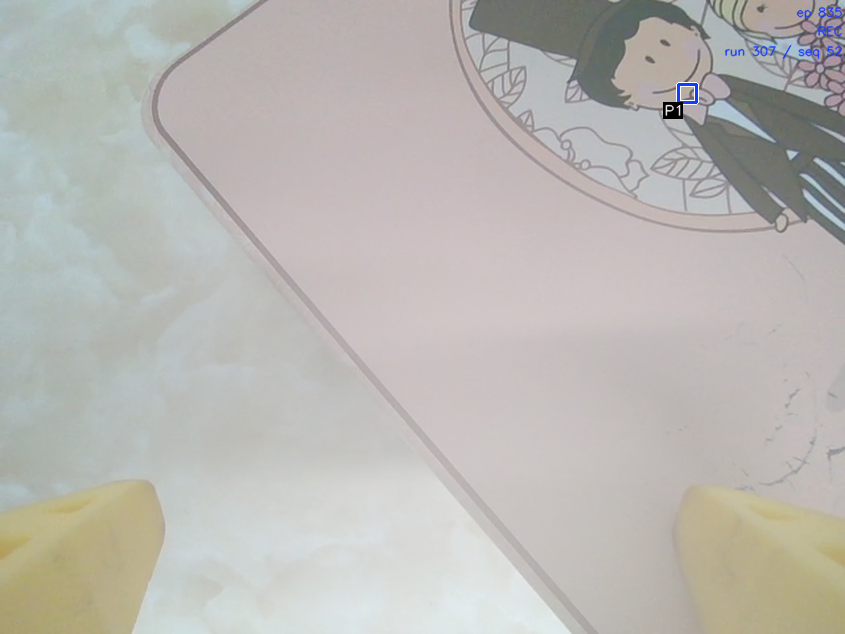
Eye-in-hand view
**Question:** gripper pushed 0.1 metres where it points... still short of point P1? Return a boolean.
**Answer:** False

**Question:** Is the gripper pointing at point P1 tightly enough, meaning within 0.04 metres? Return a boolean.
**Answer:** False

